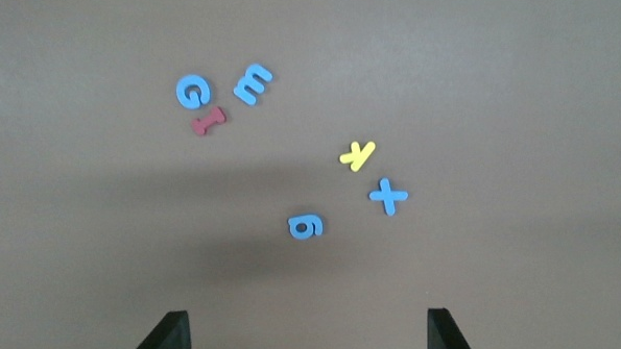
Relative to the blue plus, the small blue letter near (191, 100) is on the left in the image.
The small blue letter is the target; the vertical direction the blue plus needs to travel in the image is up.
